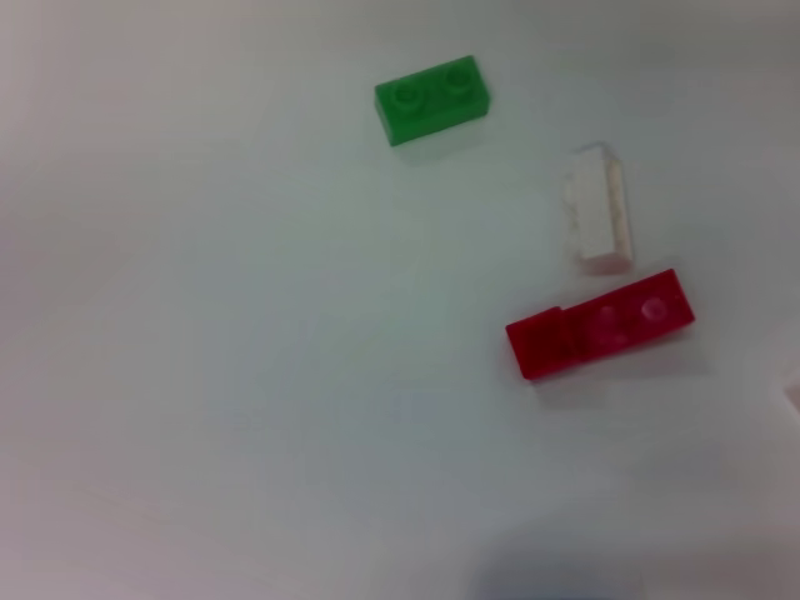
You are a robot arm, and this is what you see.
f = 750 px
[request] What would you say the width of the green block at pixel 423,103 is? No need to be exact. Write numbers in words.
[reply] two centimetres
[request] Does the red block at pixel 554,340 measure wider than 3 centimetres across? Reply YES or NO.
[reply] NO
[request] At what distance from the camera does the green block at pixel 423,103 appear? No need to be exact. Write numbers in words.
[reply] twenty-two centimetres
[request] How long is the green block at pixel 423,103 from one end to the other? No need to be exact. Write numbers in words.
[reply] three centimetres
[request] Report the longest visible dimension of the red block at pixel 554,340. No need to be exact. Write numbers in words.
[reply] five centimetres
